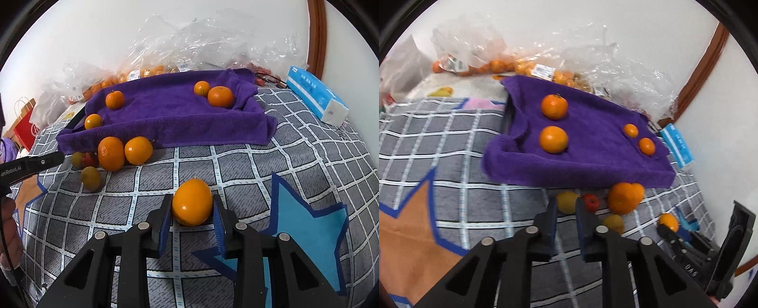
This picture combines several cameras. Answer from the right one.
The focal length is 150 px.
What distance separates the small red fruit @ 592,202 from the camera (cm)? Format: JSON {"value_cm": 14.8}
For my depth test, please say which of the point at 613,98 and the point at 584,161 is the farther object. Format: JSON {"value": "point at 613,98"}
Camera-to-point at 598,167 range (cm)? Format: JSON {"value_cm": 15.5}
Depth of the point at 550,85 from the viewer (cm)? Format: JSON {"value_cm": 25.6}
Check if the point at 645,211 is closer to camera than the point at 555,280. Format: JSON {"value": false}
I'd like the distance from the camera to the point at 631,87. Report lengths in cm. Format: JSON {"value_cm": 34.2}
